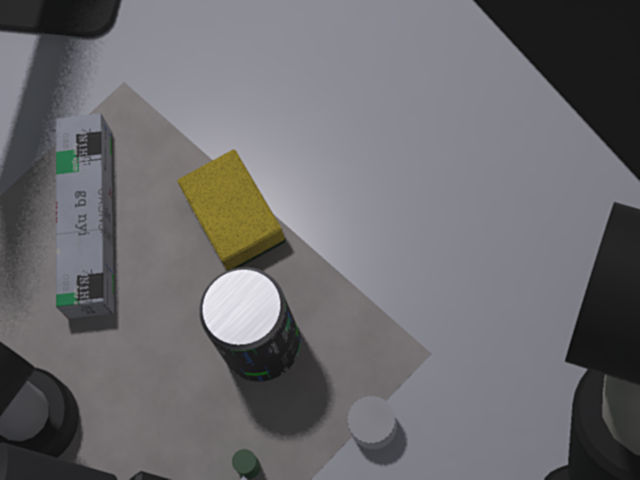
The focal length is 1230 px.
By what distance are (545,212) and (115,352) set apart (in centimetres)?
42.5

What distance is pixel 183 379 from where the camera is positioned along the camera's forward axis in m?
1.134

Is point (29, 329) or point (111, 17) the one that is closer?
point (29, 329)

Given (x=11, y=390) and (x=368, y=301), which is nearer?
(x=11, y=390)

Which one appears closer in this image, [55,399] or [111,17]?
[55,399]

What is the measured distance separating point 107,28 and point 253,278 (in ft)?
1.253

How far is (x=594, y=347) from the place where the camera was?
44.9cm

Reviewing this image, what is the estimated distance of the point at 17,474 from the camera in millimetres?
675

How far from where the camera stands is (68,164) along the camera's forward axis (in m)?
1.187

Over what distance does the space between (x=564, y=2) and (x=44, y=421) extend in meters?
1.391

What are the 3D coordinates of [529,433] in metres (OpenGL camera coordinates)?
(0.184, -0.170, -1.081)

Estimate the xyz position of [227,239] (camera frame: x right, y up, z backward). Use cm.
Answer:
(-8.6, 0.0, -114.3)

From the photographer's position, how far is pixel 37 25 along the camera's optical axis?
128.3 cm

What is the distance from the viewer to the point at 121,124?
1239 mm

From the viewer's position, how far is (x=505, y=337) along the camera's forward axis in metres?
1.115

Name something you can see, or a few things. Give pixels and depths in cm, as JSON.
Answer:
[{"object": "box", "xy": [84, 217], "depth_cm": 116.4}, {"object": "cap", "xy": [372, 422], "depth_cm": 107.1}]

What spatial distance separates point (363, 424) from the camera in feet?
3.515

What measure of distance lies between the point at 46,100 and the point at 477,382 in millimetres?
526
